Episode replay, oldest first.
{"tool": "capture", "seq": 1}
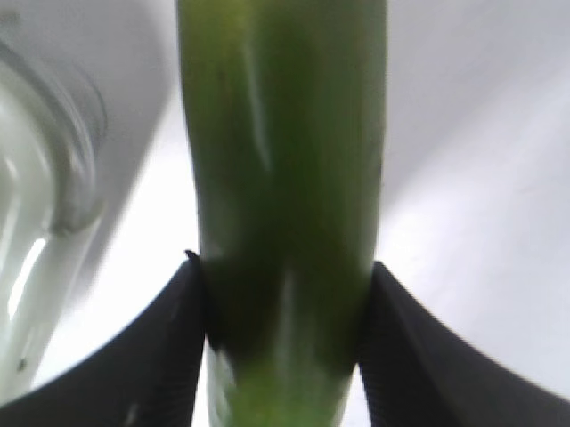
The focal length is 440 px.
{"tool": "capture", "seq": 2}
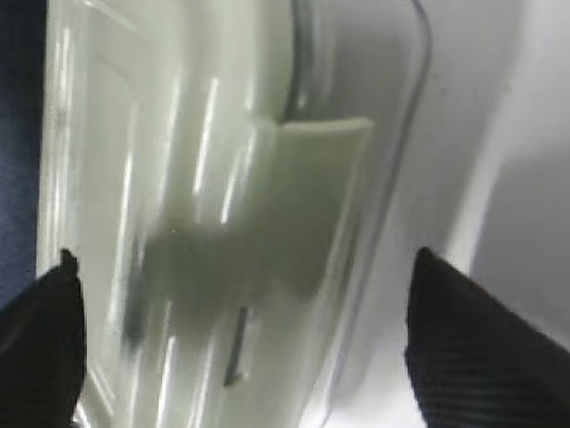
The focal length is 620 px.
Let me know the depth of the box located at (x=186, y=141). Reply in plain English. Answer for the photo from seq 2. The camera is separated from the box located at (x=186, y=141) by 10.1 centimeters.
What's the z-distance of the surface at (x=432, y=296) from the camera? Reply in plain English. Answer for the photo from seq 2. The camera depth at the surface at (x=432, y=296) is 10.8 centimeters.
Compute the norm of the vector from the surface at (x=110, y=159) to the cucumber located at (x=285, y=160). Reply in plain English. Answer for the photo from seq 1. The surface at (x=110, y=159) and the cucumber located at (x=285, y=160) sit about 9.7 centimeters from each other.
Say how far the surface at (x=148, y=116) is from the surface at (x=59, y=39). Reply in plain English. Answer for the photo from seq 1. The estimated distance from the surface at (x=59, y=39) to the surface at (x=148, y=116) is 3.6 centimeters.
